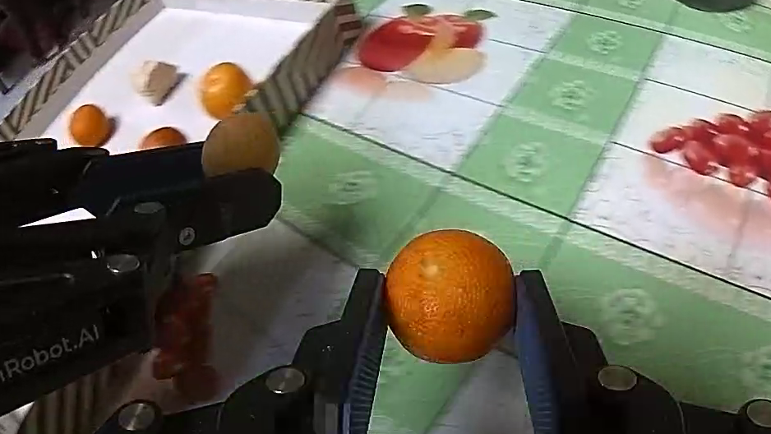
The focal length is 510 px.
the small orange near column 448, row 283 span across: 0.028 m.
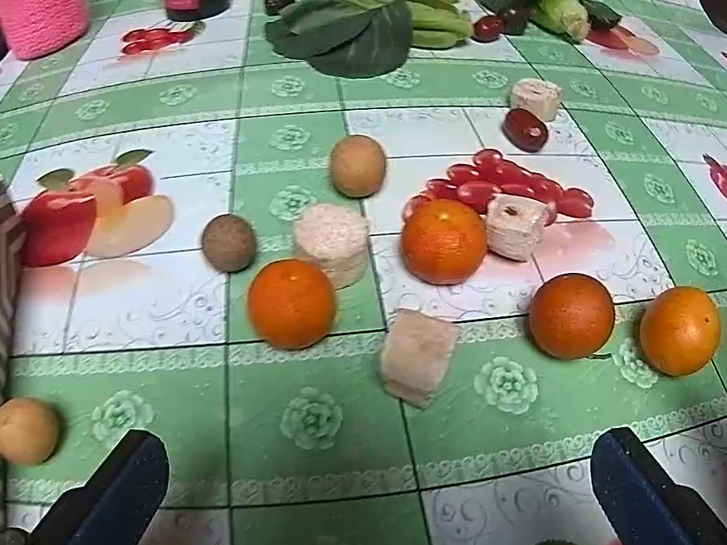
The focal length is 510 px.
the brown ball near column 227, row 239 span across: 0.022 m.
